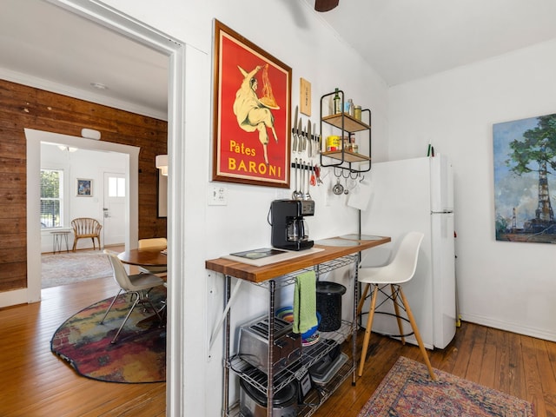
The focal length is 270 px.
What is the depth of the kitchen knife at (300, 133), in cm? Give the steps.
Edges: (300, 117), (300, 152)
True span across the line of sight ≈ 26.3 cm
Span in the image = 152 − 117 = 35 px
Distance = focal length × true span ÷ span in the image = 270 × 26.3 ÷ 35 = 202.9 cm
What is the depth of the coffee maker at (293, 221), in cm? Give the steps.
Edges: (291, 199), (291, 250)
True span across the line of sight ≈ 32.2 cm
Span in the image = 250 − 199 = 51 px
Distance = focal length × true span ÷ span in the image = 270 × 32.2 ÷ 51 = 170.5 cm
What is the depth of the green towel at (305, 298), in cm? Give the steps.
Edges: (304, 272), (304, 333)
True span across the line of sight ≈ 31.0 cm
Span in the image = 333 − 272 = 61 px
Distance = focal length × true span ÷ span in the image = 270 × 31.0 ÷ 61 = 137.2 cm
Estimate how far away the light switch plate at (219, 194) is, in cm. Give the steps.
Edges: (217, 185), (217, 205)
True span across the line of sight ≈ 10.8 cm
Span in the image = 205 − 185 = 20 px
Distance = focal length × true span ÷ span in the image = 270 × 10.8 ÷ 20 = 145.8 cm
